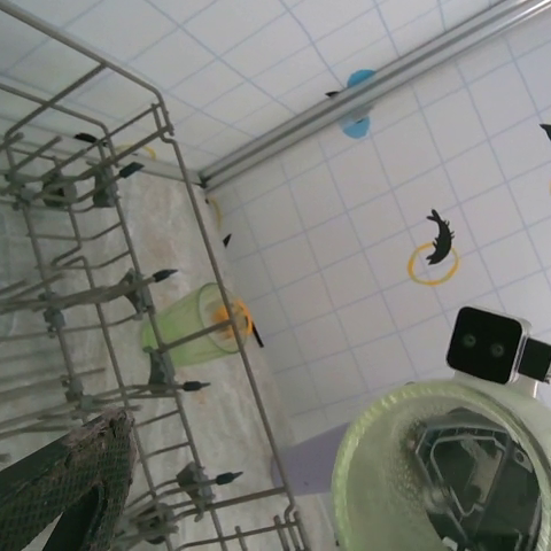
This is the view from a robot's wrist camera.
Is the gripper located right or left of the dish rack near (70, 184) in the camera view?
Right
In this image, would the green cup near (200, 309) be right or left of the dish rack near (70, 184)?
Right
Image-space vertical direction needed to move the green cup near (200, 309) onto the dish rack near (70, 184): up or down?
Up
